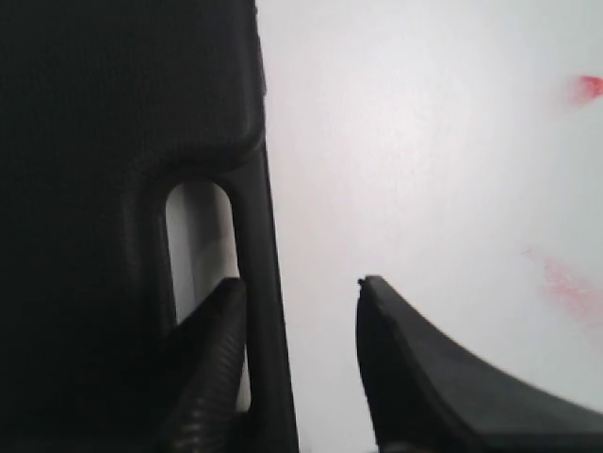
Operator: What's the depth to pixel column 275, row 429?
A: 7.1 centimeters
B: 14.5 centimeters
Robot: B
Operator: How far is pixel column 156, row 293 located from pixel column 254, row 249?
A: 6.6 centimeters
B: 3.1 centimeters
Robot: B
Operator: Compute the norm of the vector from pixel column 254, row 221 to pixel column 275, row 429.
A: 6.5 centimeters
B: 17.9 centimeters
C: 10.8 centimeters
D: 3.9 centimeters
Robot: A
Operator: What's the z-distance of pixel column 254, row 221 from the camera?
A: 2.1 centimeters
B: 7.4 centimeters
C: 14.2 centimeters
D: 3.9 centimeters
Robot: C
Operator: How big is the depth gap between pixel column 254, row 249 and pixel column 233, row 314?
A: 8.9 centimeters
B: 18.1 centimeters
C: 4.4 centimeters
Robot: C
